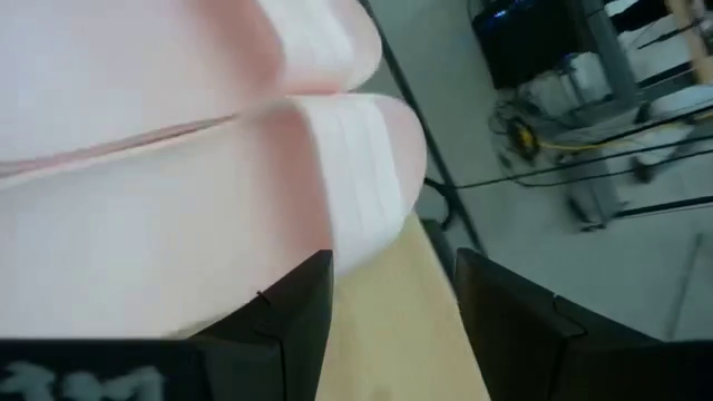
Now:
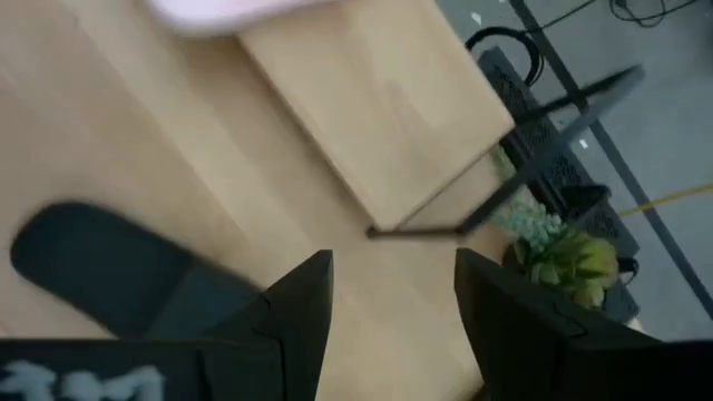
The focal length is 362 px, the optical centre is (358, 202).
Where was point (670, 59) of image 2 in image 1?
[539, 217]
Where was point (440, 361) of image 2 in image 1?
out of view
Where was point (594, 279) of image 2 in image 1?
out of view
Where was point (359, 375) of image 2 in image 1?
out of view
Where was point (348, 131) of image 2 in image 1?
out of view
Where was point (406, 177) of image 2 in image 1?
out of view
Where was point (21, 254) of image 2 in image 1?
out of view
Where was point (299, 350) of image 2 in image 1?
on the gripper
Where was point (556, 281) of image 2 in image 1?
out of view
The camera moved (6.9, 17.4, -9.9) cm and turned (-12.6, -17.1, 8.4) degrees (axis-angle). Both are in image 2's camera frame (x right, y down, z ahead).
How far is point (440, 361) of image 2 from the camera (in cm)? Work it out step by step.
Same point in image 1: out of view, so can't triangulate
Depth by eye ≈ 39.7 cm
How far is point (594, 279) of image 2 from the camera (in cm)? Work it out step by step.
Same point in image 1: out of view, so can't triangulate
Depth by eye ≈ 34.9 cm
